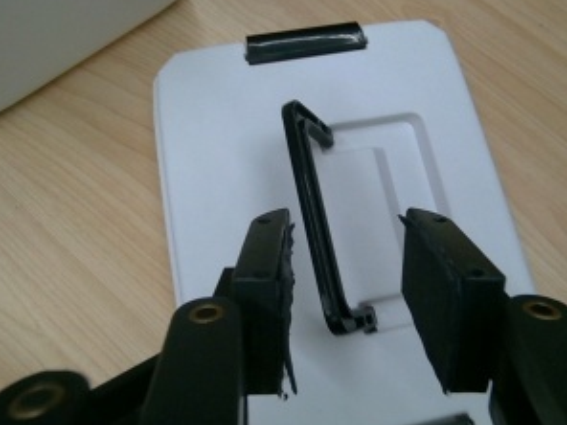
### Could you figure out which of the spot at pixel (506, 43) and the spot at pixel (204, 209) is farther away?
the spot at pixel (506, 43)

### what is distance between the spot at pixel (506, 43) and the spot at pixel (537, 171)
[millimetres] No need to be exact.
91 mm

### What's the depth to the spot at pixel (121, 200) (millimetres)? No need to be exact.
240 mm

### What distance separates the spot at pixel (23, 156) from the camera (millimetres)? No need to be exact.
247 mm

